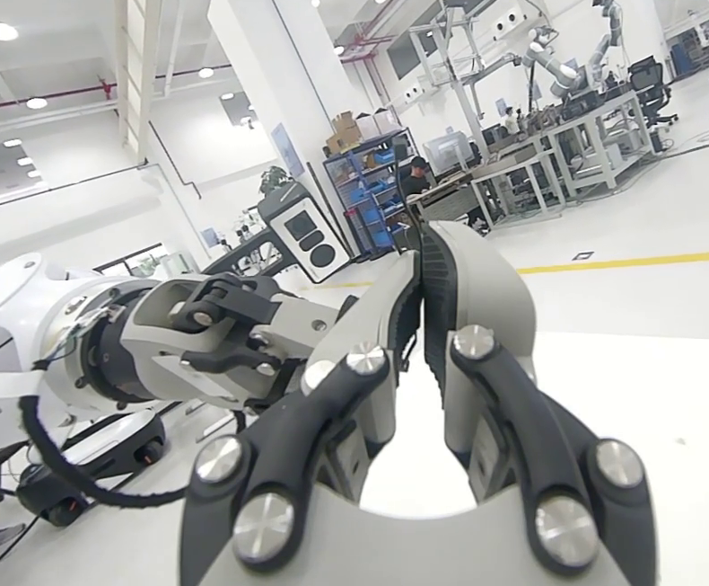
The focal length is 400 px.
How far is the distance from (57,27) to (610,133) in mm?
7498

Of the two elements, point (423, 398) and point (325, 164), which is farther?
point (325, 164)

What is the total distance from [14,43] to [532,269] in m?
7.460

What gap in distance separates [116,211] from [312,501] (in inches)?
326.54

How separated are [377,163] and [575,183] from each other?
2.258m

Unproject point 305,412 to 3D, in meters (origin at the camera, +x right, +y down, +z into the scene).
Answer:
(-0.008, 0.022, 0.080)

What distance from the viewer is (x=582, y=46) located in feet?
14.935

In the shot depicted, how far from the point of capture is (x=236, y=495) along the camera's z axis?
0.074m

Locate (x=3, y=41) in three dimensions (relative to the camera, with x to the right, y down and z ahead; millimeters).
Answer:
(-4617, -3423, 5878)

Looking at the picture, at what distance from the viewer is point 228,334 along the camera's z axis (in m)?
0.190

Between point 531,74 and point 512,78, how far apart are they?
1.526 metres

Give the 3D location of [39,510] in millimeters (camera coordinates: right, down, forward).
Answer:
(-1569, 1081, 2536)

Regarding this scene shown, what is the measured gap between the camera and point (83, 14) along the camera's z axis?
234.53 inches

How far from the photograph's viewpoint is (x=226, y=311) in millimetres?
184

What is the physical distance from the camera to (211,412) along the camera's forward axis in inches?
122.30

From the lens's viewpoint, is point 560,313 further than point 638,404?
Yes

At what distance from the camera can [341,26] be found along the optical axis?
21.889ft

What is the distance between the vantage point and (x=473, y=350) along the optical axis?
0.270 feet

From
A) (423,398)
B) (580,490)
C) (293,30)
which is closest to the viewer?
(580,490)

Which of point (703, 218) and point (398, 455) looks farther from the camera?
point (703, 218)

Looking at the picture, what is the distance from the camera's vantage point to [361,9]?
6508mm

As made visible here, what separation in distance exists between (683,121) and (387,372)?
6.229 metres

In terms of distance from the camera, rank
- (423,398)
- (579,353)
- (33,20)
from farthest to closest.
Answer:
(33,20)
(423,398)
(579,353)
